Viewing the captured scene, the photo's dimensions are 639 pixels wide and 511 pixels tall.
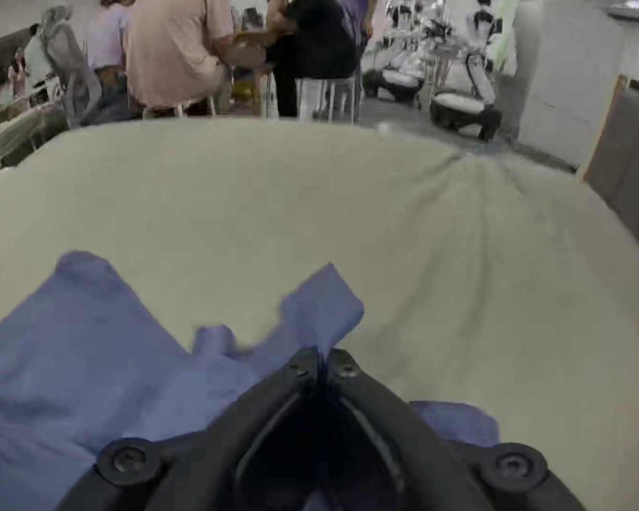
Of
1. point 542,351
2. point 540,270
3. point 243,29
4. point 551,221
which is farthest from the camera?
point 243,29

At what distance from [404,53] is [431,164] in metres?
3.228

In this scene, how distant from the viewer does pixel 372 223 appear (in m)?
0.348

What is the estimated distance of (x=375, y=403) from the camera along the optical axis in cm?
7.5

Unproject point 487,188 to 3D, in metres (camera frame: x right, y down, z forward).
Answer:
(0.326, -0.126, 0.448)

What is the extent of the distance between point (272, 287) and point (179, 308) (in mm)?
95

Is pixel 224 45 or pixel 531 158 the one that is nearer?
pixel 224 45

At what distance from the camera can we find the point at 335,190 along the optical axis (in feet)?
1.323

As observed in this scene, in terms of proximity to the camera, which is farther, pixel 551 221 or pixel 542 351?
pixel 551 221

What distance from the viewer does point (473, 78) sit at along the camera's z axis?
6.289 feet

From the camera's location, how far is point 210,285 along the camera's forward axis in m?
0.264

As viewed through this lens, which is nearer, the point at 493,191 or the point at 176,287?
the point at 176,287

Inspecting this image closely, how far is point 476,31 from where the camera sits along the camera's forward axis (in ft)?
5.003

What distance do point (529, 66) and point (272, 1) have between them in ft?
8.061

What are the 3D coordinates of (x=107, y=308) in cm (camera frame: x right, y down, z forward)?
(-21.2, 5.7, 21.5)

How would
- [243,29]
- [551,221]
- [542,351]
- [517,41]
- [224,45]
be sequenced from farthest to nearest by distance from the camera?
[517,41], [243,29], [224,45], [551,221], [542,351]

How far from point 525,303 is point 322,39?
1596 mm

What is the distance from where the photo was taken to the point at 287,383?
0.286 ft

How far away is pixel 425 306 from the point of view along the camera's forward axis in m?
0.257

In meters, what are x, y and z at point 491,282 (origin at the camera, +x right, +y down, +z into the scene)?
(0.203, 0.035, 0.280)

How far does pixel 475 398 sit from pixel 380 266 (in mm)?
168

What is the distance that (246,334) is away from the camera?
22.8 centimetres

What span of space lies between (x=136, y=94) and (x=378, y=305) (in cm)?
132.8
